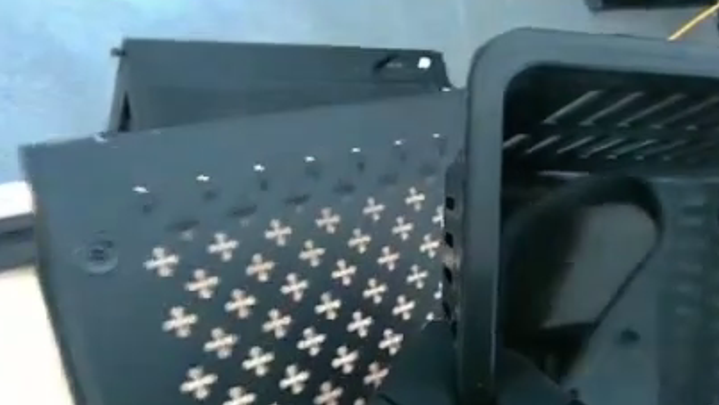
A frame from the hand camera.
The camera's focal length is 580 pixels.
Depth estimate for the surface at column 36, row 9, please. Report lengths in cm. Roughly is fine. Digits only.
112

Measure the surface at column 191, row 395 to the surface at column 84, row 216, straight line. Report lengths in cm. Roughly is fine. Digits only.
5

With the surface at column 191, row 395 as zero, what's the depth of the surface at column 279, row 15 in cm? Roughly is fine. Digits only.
119

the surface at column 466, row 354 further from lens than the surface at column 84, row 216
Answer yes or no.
No

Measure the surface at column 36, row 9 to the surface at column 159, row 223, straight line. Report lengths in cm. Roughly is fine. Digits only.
116

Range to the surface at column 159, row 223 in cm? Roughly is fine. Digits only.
16

